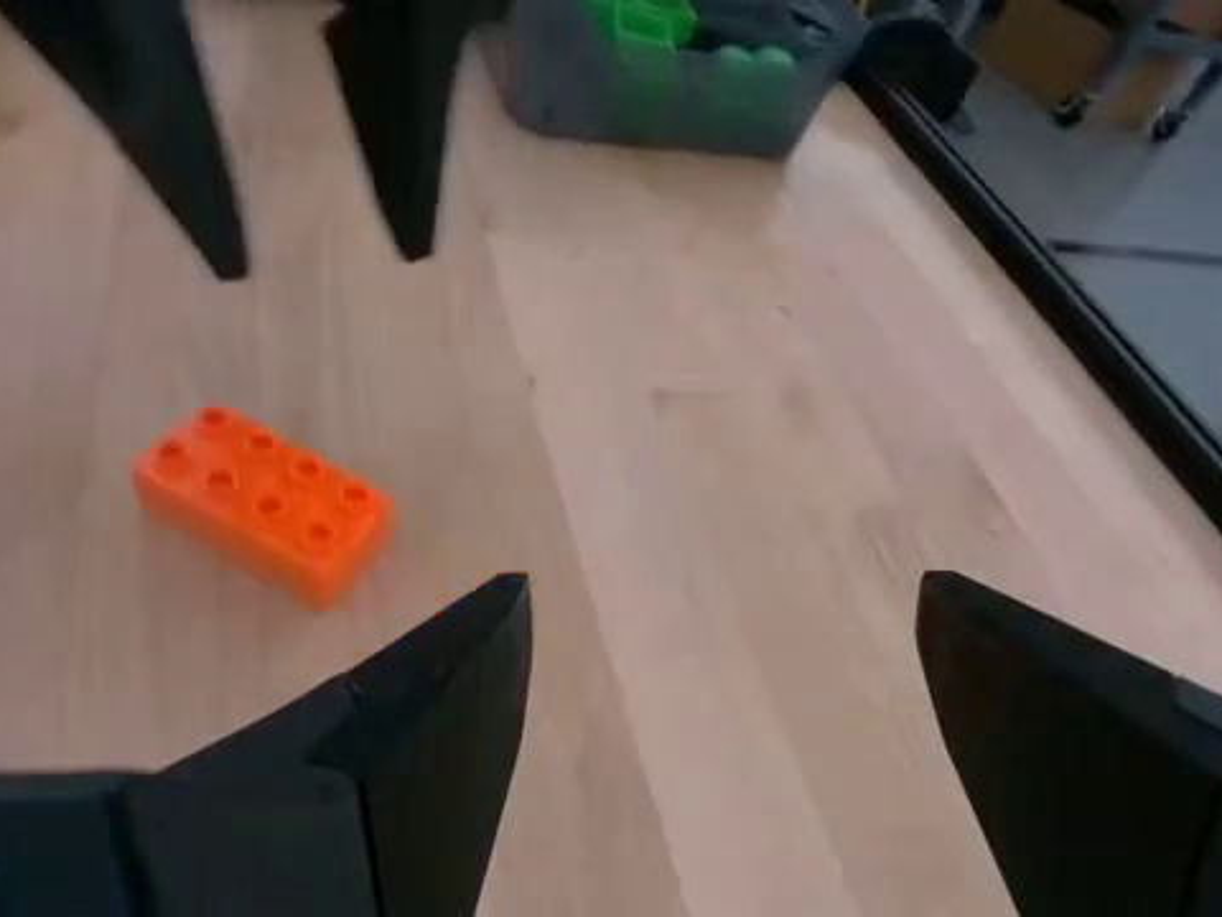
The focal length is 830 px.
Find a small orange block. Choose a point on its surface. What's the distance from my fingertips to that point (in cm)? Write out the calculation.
Where the fingertips would meet: pixel (720, 606), depth ≈ 10.9 cm
Small orange block: pixel (291, 513), depth ≈ 22.1 cm
Forward = object depth − fingertip depth = 22.1 − 10.9 = 11.2 cm
Right of the fingertips ≈ -10.4 cm
Down from the fingertips ≈ -0.6 cm
Total distance = √(forward² + right² + down²) = √(11.2² + (-10.4)² + (-0.6)²) = 15.3 cm
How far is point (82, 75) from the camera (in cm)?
16.7
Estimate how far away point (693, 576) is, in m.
0.270
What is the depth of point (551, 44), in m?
0.386
